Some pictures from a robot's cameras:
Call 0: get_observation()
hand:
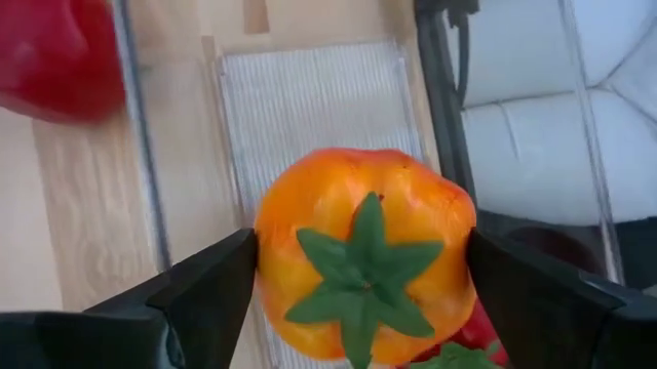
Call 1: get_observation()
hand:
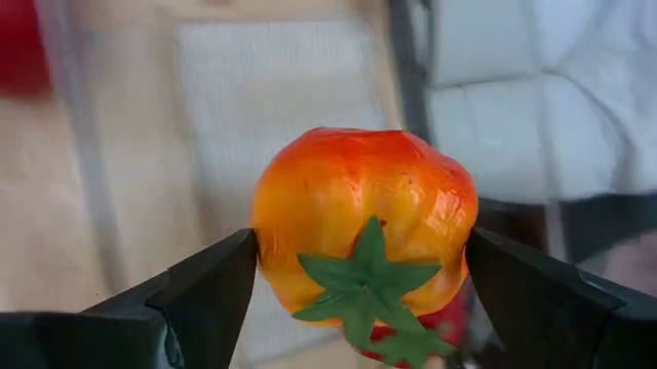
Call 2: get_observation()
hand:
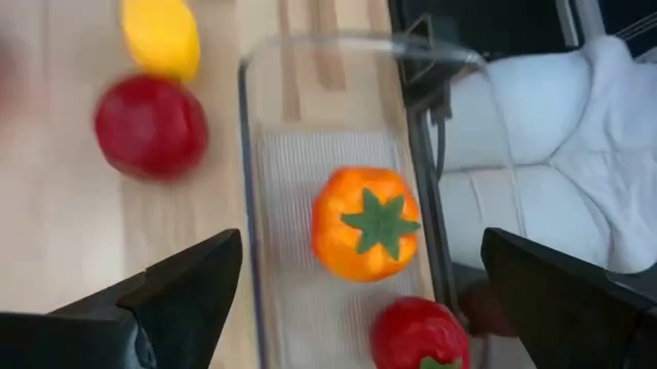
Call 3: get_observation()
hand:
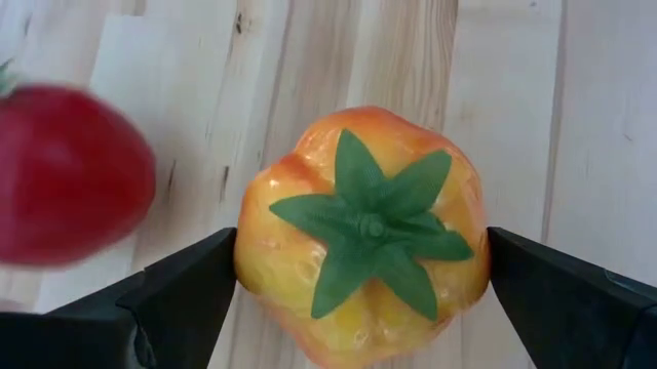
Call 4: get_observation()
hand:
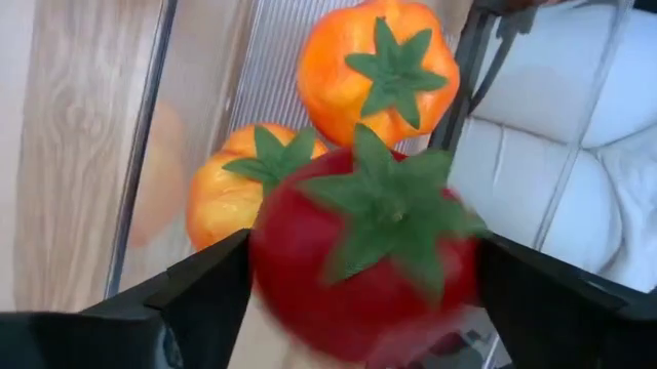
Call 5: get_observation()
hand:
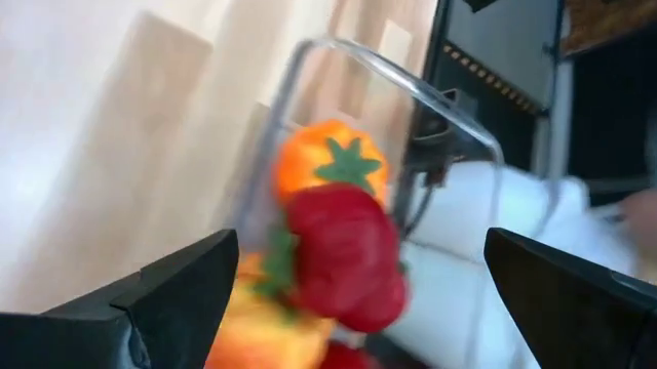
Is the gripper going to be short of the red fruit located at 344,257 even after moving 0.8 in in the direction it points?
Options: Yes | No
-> Yes
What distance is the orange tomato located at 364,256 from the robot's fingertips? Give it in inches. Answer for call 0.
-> 0.6 in
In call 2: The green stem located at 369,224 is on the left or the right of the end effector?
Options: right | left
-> right
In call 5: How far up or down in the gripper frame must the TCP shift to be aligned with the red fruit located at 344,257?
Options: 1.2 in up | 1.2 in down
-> 1.2 in down
